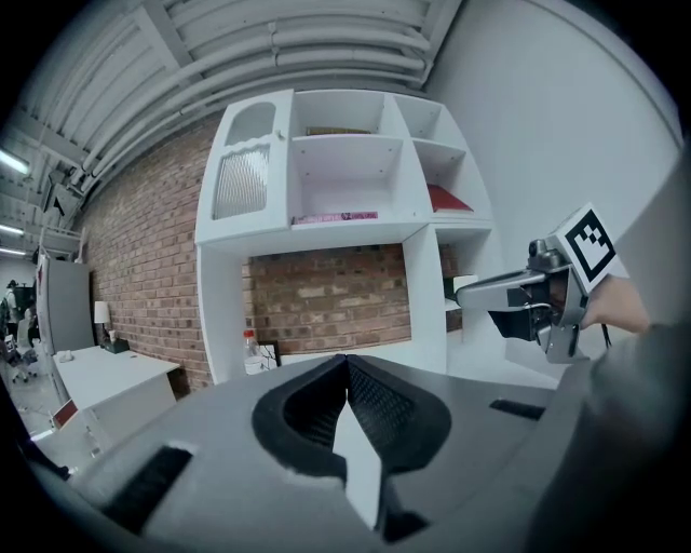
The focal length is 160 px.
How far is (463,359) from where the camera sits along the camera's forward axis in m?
0.642

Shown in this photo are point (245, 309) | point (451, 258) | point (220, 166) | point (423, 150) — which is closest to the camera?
point (220, 166)

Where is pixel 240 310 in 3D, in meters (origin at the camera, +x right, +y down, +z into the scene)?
(-0.429, 0.138, 0.594)

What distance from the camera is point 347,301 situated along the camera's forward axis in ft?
2.360

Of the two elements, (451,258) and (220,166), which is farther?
(451,258)

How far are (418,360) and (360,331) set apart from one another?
280mm

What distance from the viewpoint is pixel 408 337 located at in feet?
2.390

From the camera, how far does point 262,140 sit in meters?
0.403

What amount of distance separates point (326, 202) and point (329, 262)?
26.7cm

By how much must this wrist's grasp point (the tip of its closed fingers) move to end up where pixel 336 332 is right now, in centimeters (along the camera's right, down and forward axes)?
(-4.9, 19.5, 60.0)

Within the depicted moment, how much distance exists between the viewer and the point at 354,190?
2.228ft

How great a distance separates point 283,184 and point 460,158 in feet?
2.306

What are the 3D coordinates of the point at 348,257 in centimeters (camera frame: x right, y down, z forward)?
(1.2, -8.7, 72.8)

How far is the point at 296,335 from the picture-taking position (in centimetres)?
69.9

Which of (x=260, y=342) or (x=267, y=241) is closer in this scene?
(x=267, y=241)

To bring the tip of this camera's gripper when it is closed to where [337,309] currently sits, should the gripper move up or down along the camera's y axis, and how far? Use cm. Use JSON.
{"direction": "down", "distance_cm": 9.2}

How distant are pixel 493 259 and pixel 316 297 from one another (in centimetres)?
71.7

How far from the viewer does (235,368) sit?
0.485 meters

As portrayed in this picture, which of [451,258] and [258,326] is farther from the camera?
[451,258]

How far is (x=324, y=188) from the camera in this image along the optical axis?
67.1 cm

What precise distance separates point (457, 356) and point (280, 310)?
864mm

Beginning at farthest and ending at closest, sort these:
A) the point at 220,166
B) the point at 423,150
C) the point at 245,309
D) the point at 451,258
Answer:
1. the point at 451,258
2. the point at 245,309
3. the point at 423,150
4. the point at 220,166

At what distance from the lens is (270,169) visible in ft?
1.303

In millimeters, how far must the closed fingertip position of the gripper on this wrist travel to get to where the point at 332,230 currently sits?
391

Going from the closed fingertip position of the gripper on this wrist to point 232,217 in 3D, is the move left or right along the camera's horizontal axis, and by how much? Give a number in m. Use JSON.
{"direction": "left", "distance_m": 0.321}

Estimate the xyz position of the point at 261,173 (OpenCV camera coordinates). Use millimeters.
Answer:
(-245, -304, 402)

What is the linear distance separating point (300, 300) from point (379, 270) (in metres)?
0.380
